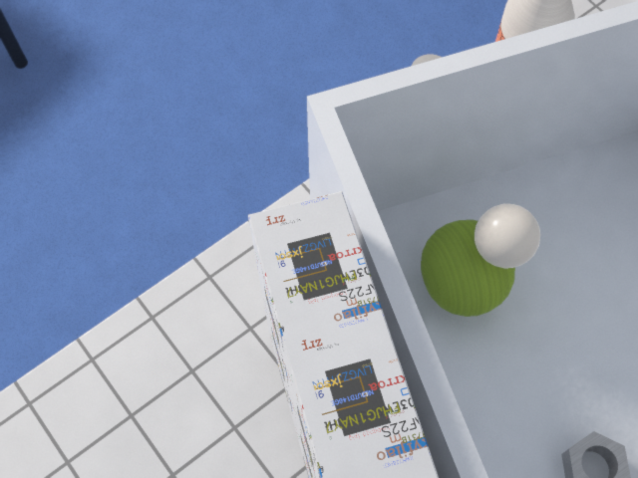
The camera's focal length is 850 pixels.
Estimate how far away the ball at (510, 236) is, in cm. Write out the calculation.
True size ≈ 4.2 cm
Edges: (475, 236), (539, 236)
Size in the image = 539 - 475 = 64 px
Distance = focal length · true size / size in the image = 850 · 4.2 / 64 = 55.8 cm
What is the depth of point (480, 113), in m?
0.596
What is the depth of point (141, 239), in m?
1.625
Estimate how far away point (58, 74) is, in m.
1.789
